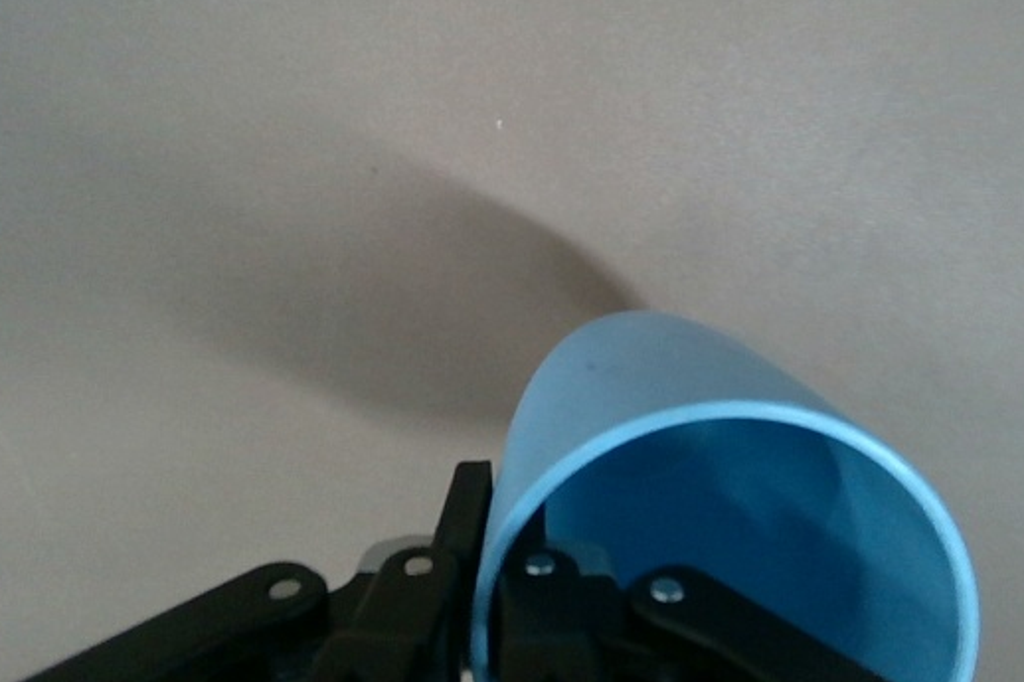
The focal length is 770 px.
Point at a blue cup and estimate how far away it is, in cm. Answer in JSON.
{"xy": [665, 447], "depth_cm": 23.1}
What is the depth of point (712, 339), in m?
0.19
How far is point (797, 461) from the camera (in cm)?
18.7
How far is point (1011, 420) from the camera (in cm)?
24.7
